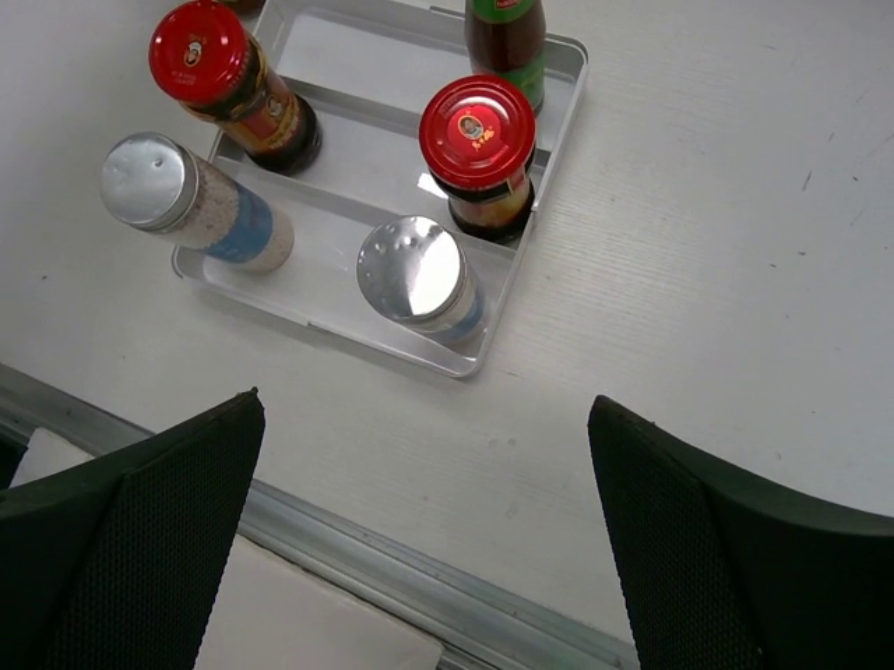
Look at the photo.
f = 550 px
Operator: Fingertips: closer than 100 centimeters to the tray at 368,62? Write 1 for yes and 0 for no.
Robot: 1
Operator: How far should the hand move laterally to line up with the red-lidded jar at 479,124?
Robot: Roughly 2.3 centimeters to the right.
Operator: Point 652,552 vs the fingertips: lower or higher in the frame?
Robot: Point 652,552 is lower in the frame.
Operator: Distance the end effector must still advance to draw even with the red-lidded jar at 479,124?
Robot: Around 20.6 centimeters to go.
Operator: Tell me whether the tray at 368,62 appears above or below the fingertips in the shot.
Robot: In the shot, the tray at 368,62 is above the fingertips.
